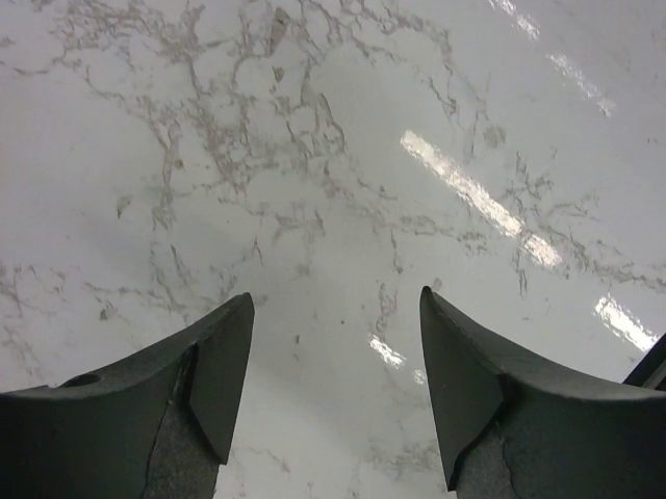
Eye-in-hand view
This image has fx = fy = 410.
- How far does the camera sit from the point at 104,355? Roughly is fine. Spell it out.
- nine inches
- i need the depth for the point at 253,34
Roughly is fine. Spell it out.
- nine inches
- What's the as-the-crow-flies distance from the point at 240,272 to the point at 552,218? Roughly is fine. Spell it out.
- seven inches
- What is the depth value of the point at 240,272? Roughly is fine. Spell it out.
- nine inches
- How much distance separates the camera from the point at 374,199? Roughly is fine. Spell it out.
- nine inches
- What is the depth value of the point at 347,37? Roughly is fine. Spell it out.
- nine inches
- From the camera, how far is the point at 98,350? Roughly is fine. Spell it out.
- nine inches
